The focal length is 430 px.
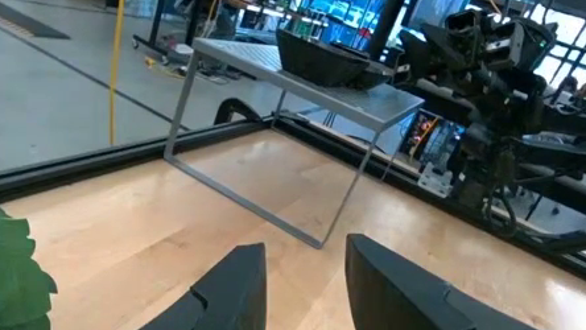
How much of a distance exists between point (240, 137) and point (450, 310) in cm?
64.2

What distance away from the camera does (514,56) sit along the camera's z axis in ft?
1.76

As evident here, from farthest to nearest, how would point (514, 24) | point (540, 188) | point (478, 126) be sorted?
point (540, 188), point (478, 126), point (514, 24)

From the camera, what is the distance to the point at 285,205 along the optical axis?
1.755 feet

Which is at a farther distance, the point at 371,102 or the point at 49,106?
the point at 49,106

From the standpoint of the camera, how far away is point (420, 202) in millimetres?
724

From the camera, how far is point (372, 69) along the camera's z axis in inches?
20.84

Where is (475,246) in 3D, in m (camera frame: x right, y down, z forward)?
(0.266, 0.119, 0.641)

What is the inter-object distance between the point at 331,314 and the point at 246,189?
0.21 m

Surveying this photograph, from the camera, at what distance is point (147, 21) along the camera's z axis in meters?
5.53

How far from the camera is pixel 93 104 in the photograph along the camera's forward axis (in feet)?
9.25

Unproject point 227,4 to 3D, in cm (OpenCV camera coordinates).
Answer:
(-73.7, -179.1, 476.8)

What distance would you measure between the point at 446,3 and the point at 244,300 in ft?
4.66

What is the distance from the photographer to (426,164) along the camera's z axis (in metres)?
0.86

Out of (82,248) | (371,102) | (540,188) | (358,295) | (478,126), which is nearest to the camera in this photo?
(358,295)

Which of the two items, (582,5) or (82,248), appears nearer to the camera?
(82,248)

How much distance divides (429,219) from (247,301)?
638 millimetres

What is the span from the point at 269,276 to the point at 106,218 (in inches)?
6.20

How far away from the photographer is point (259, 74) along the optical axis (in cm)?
45.4

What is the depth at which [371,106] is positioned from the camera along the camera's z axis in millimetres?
467

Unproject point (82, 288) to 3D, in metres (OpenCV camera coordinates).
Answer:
(-0.150, 0.088, 0.291)

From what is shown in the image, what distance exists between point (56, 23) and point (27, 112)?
8.444ft

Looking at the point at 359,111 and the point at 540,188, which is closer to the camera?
the point at 359,111
